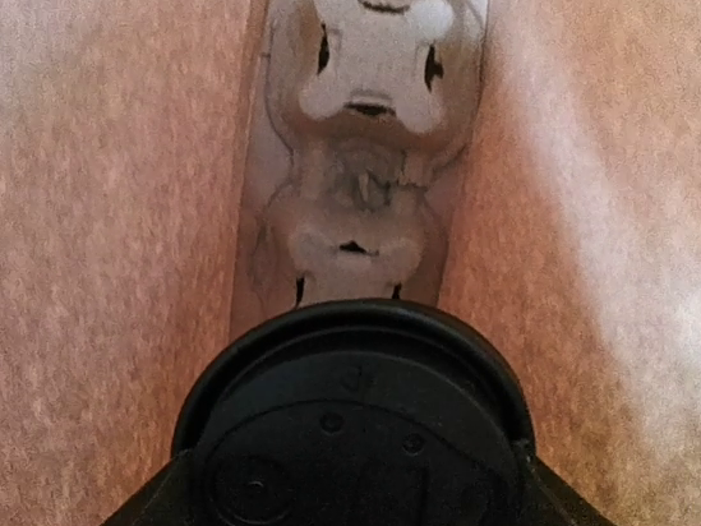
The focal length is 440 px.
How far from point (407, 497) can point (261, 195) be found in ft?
0.461

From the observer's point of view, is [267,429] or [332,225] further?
[332,225]

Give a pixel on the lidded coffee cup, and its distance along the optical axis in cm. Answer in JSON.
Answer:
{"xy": [355, 437], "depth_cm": 8.1}

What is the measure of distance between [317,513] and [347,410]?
0.075ft

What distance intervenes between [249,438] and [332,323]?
0.096 feet

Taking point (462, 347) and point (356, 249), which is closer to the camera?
point (462, 347)

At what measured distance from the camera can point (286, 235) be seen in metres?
0.188

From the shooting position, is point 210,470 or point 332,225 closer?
point 210,470

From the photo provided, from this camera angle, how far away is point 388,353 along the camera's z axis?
8.5 cm

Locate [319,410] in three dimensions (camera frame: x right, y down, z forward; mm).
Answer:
(-6, 28, 82)

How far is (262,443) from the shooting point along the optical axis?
8.2 centimetres

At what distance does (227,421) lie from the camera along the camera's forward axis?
0.083m

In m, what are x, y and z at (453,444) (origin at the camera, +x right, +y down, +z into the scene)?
(0.020, 0.036, 0.080)

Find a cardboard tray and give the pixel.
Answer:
(372,118)

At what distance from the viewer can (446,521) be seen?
0.252ft

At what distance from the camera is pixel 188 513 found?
0.082 m

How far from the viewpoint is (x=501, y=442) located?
0.080 metres

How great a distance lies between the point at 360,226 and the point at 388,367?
111 millimetres

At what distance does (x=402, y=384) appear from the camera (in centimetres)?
8.3
